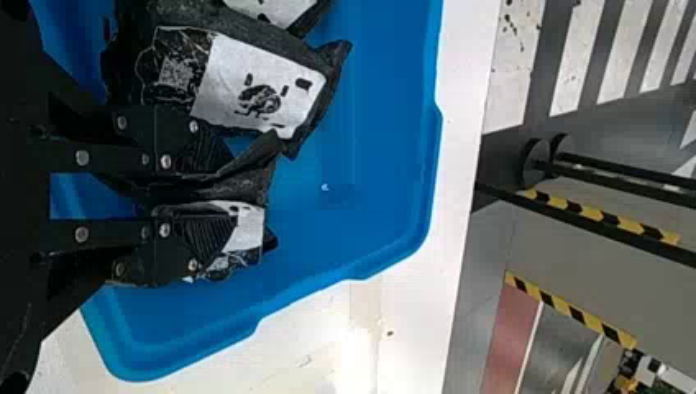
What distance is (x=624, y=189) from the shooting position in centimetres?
185.5

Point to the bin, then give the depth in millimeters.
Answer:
[370,155], 304 millimeters

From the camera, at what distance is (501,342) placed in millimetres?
2945

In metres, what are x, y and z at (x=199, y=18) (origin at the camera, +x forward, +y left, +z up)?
(0.167, 0.071, 0.084)

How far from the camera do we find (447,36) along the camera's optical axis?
0.35 meters

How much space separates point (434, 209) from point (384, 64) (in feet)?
0.69

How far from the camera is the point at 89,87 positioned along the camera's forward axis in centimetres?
18.6

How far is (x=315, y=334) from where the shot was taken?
372 millimetres

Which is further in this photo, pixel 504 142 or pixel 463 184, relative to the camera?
pixel 504 142

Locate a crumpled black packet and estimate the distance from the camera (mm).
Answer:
(250, 181), 182 mm

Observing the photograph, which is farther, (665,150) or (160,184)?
(665,150)

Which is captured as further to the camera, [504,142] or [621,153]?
[621,153]

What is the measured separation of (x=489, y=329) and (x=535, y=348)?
4.450 feet

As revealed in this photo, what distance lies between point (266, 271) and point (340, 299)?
149 millimetres

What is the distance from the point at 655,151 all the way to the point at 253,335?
541.7 cm

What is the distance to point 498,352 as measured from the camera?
2.97 metres

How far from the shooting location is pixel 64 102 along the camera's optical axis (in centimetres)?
11.0

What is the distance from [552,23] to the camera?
73.88 inches

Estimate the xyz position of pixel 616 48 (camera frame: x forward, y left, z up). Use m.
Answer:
(2.499, -1.904, 1.048)
